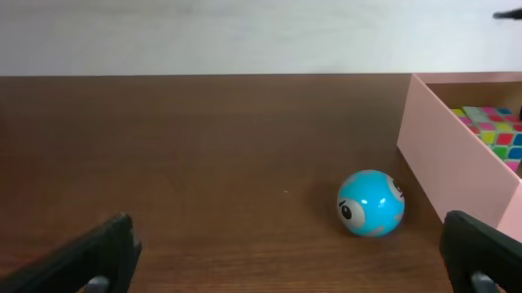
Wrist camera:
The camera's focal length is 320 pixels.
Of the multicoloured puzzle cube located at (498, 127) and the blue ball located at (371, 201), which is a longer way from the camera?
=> multicoloured puzzle cube
